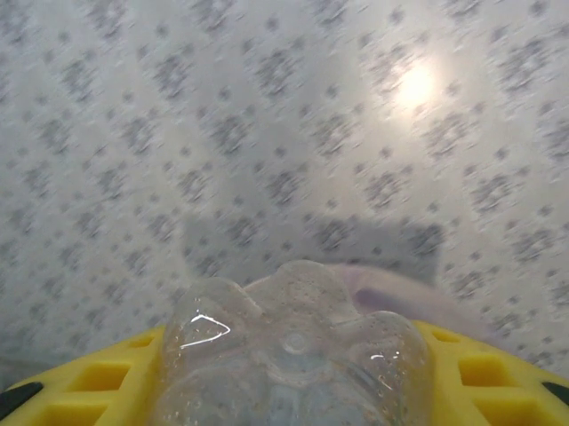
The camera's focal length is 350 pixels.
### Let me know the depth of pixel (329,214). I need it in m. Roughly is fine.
0.42 m

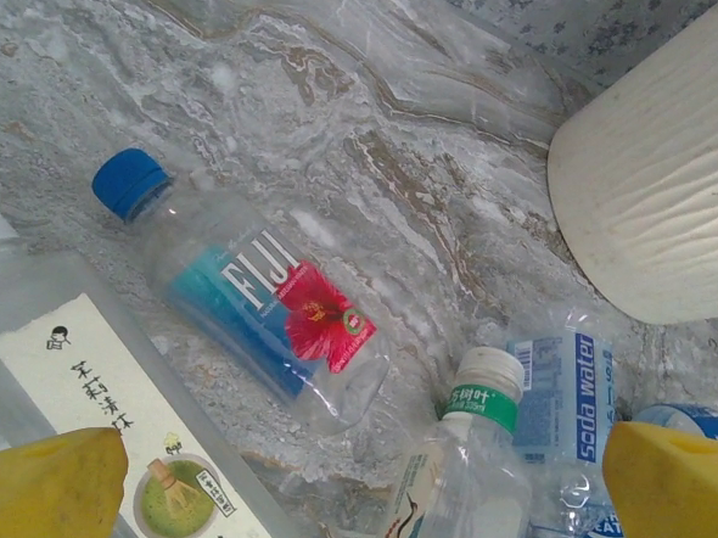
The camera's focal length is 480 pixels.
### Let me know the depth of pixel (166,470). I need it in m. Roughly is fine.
0.17 m

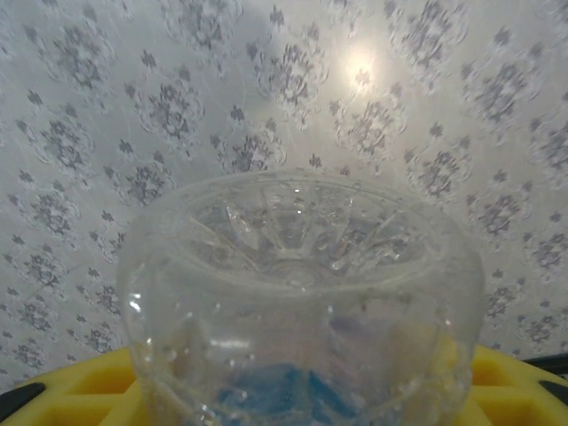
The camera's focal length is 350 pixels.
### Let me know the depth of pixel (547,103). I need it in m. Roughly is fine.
0.31 m

